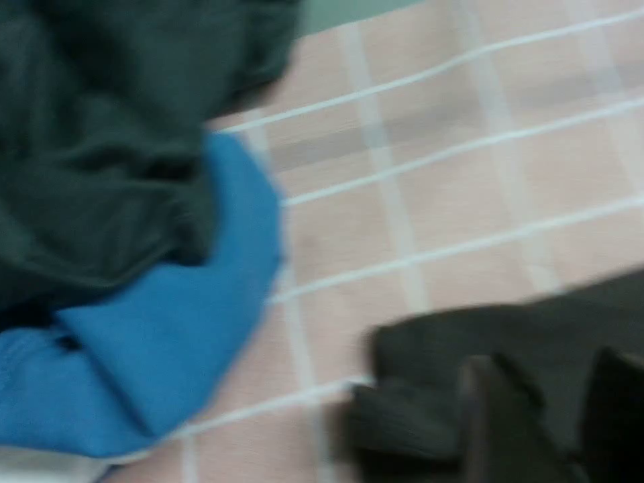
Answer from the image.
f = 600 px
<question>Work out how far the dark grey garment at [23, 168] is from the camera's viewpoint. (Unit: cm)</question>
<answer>14.4 centimetres</answer>
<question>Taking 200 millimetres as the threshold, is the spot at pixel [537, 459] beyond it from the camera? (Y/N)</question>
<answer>N</answer>
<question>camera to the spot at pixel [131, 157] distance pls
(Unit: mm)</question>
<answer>158 millimetres</answer>
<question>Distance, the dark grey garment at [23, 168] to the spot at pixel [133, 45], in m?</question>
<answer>0.049 metres</answer>
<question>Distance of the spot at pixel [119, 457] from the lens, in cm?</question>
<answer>15.8 centimetres</answer>
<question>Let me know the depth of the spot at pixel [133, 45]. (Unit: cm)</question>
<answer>17.0 centimetres</answer>
